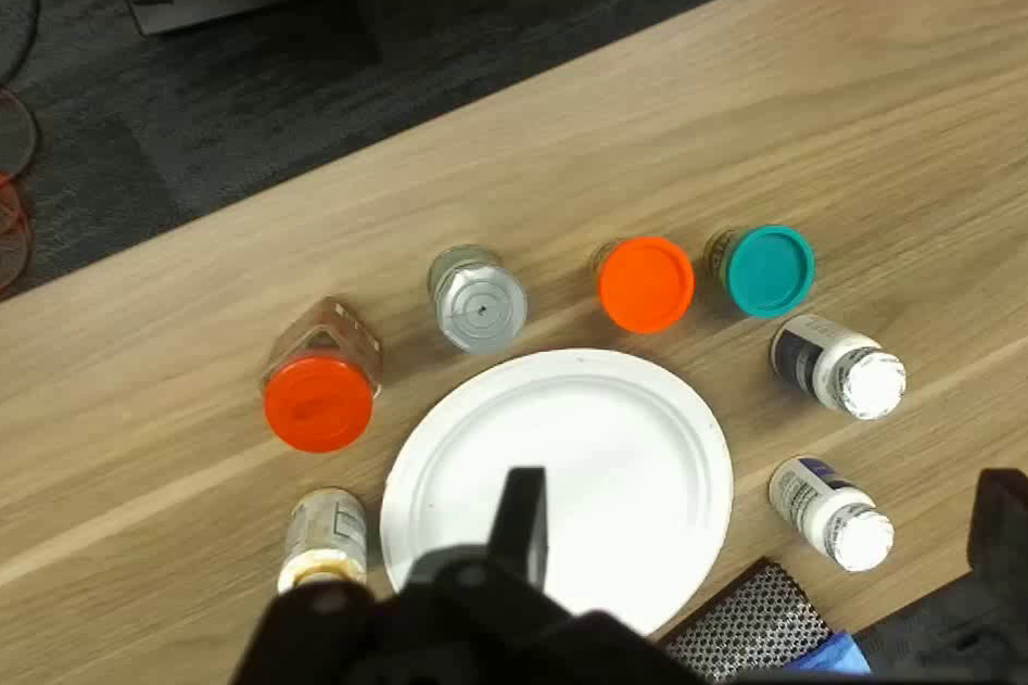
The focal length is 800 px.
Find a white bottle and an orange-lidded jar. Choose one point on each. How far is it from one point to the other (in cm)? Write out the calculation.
White bottle: at (819, 502), depth ≈ 49.2 cm
Orange-lidded jar: at (321, 377), depth ≈ 33.6 cm
Difference across the image ≈ 26.1 cm
Depth difference = 49.2 - 33.6 = 15.6 cm
Total distance = √(difference across the image² + depth difference²) = √(26.1² + 15.6²) = 30.4 cm
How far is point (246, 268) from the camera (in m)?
0.415
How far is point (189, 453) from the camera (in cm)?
43.6
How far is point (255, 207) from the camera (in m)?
0.407
